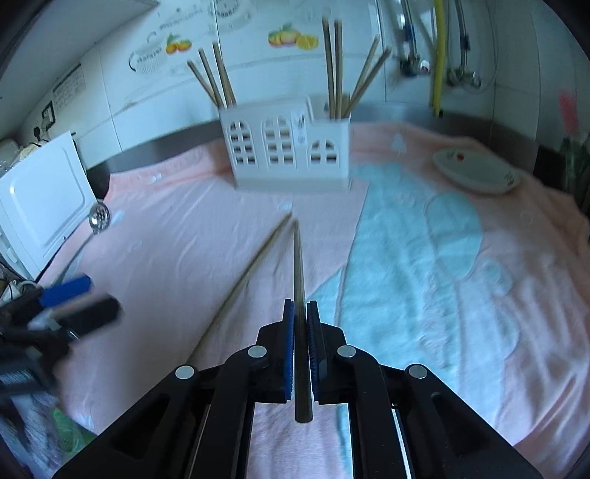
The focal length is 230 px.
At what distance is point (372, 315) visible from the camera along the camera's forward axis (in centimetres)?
17.1

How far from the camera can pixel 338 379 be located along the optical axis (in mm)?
66

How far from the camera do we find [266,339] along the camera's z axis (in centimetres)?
8.5

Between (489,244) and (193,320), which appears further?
(489,244)

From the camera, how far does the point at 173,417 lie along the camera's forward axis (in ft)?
0.134

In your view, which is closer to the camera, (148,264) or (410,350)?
(410,350)

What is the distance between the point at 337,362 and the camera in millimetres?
72

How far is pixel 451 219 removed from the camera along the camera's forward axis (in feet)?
0.833

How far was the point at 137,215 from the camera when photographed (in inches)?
14.38

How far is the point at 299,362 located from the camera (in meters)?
0.093

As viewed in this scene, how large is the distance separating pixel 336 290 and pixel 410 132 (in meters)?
0.402

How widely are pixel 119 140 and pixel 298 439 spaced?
693 millimetres

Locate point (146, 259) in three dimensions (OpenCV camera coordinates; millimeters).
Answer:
(-196, 25, 261)

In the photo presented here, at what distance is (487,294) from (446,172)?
0.251m

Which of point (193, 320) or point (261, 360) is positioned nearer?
point (261, 360)

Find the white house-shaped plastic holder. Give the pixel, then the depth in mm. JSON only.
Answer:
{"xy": [287, 151], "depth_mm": 313}

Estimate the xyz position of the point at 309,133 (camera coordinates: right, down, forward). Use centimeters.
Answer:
(1.9, -14.3, 29.0)

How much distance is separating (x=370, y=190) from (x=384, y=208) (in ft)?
0.183
